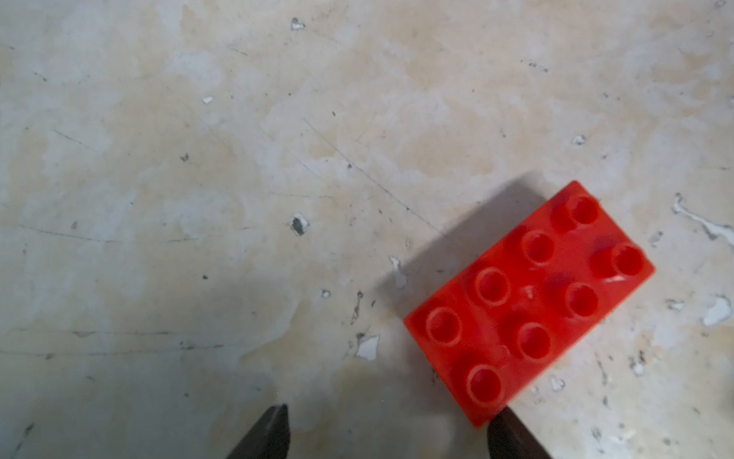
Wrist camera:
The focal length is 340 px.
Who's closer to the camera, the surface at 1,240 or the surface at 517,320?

the surface at 517,320

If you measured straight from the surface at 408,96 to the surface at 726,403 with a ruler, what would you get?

5.4 inches

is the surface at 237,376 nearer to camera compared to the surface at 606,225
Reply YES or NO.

NO

